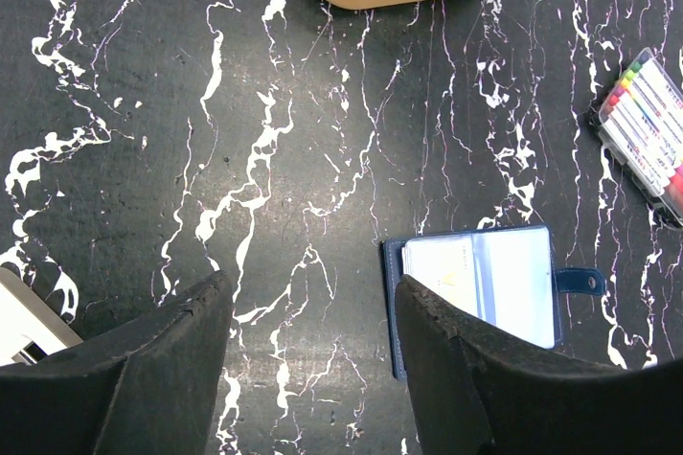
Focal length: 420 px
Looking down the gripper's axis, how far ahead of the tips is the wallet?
approx. 0.101 meters
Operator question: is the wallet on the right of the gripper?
yes
